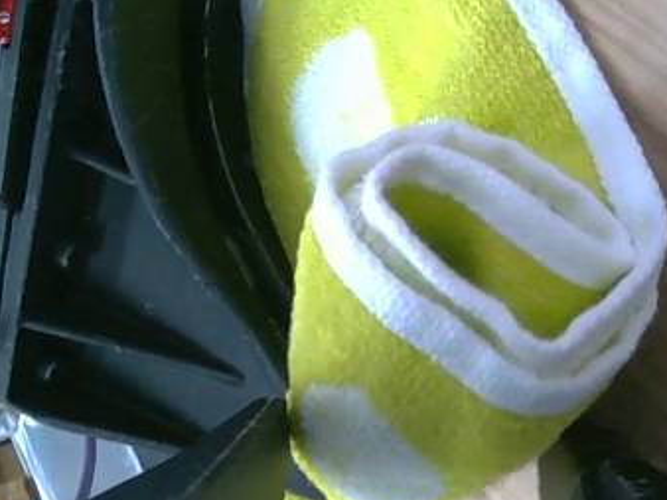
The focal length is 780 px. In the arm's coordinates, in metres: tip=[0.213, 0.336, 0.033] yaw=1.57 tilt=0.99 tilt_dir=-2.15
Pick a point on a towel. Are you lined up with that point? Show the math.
Towel: pixel (464, 196)
Going straight down, the gripper lands at: (499, 388)
Error right in the picture ≈ 0.024 m (measured parallel to the ground, though from here the point appears left of the landing spot)
Error up in the picture ≈ 0.050 m
Picture right, in the arm's axes = (cos(yaw), sin(yaw)) = (cos(1.57), sin(1.57)) = (0.001, 1.000)
Picture up, in the arm's axes = (-sin(yaw), cos(yaw)) = (-1.000, 0.001)
Move = error right × picture right + error up × picture up = 0.024 × (0.001, 1.000) + 0.050 × (-1.000, 0.001) = (-0.050, 0.024) m
New position = tip + move = (0.213, 0.336) + (-0.050, 0.024) = (0.163, 0.360) m
Distance to move = √((-0.050)² + 0.024²) = 0.055 m
Lined up (within 0.02 m)? 0.055 ≥ 0.02, so no
